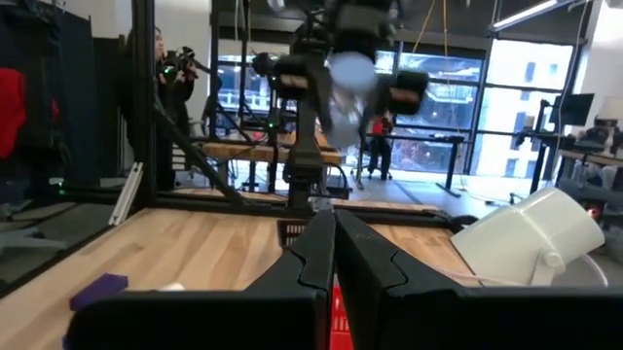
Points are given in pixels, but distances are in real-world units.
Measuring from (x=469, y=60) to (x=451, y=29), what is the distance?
1.508 feet

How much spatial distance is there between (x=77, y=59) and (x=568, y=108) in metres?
4.761

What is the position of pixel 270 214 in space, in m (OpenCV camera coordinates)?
(-0.093, 0.100, 0.747)

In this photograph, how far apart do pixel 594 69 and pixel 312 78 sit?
194.90 inches

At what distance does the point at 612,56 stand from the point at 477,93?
1.439 meters

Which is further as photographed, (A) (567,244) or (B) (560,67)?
(B) (560,67)

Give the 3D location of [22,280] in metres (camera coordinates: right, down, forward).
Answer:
(-0.392, 0.149, 0.429)

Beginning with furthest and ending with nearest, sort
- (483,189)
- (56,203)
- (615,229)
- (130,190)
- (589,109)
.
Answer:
(483,189) → (589,109) → (615,229) → (56,203) → (130,190)

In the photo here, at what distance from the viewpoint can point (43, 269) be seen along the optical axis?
457 mm

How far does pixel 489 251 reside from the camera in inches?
15.85

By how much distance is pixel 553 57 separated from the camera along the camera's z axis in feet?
13.079

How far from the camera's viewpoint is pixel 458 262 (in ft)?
1.916

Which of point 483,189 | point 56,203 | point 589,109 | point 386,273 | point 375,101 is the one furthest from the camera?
point 483,189

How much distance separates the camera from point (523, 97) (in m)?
4.079

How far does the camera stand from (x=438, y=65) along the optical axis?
4.029 meters

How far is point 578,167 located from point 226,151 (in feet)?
11.059

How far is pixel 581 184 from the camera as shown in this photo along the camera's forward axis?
115.12 inches

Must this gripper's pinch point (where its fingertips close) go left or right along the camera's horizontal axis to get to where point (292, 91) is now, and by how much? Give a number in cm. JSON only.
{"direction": "left", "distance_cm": 3.3}

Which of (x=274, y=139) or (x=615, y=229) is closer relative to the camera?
(x=274, y=139)

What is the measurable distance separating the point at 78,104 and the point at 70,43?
0.530m

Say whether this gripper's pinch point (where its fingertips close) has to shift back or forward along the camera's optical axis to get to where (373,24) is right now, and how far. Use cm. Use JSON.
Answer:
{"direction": "forward", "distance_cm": 24.1}

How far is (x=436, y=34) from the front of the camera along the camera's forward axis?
3.970m

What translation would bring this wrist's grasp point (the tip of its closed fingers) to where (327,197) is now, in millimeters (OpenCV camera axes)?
(35, 47, 694)

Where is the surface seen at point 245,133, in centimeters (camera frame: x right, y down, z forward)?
(-40.4, -24.3, 200.9)

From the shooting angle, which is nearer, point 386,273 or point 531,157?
point 386,273

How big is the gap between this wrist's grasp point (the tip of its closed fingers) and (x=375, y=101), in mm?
288

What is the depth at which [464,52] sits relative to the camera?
400.3 cm
